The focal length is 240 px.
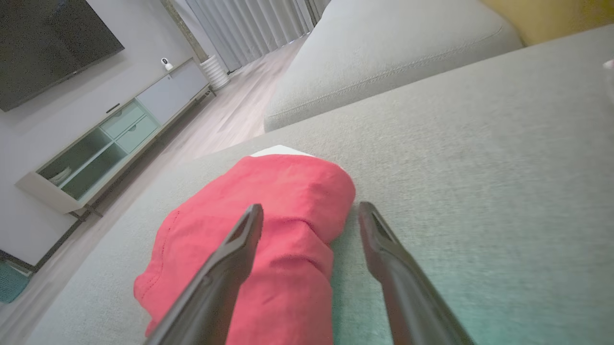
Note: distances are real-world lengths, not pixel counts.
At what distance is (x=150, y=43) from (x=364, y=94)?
3.143 m

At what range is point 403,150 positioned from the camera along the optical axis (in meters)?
0.208

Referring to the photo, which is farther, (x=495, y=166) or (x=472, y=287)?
(x=495, y=166)

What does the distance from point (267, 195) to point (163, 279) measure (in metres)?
0.103

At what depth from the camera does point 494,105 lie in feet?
0.650

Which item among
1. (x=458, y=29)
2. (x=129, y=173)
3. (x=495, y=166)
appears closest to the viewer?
(x=495, y=166)

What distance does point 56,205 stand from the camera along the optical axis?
161.0 centimetres

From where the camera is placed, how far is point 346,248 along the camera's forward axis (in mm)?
167

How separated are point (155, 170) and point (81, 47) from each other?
4.155 feet

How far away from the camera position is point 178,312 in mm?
60

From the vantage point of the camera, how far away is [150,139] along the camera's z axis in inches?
82.74

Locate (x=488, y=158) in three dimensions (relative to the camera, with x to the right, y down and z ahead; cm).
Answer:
(12.6, -2.3, 16.3)

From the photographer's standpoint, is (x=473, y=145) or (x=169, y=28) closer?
(x=473, y=145)

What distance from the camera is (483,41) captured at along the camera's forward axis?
1.323ft

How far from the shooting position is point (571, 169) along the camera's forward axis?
5.21 inches

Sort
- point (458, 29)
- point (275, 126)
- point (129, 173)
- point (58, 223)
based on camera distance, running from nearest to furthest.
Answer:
1. point (458, 29)
2. point (275, 126)
3. point (58, 223)
4. point (129, 173)

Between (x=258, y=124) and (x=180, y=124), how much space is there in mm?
1597

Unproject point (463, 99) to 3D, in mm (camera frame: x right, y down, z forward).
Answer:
(149, -88, 224)

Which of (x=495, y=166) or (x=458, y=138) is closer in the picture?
(x=495, y=166)

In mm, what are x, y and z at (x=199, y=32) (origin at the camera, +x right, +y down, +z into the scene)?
(-1525, -2234, 3259)

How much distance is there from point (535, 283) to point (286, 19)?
12.573 feet

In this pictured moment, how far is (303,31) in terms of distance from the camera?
3186 mm

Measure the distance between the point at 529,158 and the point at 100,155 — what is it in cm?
241.2
